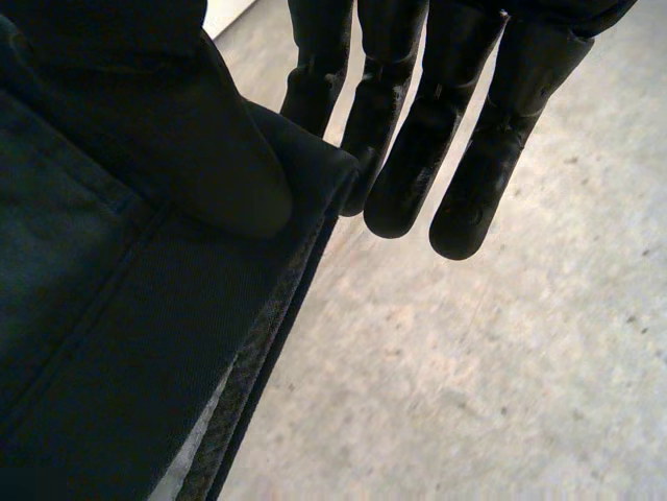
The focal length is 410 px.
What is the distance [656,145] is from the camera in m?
0.79

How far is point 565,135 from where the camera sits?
2.678 ft

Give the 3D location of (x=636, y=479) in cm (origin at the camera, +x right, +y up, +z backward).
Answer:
(44.2, -33.5, -58.8)

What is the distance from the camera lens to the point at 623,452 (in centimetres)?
60.1

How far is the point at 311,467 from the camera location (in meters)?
0.63

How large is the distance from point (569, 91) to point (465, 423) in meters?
0.70

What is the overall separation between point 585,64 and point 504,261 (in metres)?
0.51

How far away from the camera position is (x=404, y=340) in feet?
2.25

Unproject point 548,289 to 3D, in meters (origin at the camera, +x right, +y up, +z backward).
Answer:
(0.377, -0.073, -0.703)

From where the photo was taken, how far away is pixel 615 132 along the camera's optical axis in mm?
810

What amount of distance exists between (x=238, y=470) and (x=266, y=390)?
123 millimetres

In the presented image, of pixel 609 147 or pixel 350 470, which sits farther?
pixel 609 147

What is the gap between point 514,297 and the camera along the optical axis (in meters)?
0.70

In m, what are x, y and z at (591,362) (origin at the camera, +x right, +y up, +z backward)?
(0.420, -0.185, -0.653)

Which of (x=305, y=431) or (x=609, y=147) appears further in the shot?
(x=609, y=147)

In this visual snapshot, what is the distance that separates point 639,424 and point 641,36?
2.655 ft

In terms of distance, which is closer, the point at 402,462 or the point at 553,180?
the point at 402,462

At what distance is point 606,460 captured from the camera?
599 mm

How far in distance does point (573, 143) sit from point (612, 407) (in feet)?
1.61

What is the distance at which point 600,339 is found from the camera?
0.67 meters

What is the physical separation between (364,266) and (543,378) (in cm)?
34.1
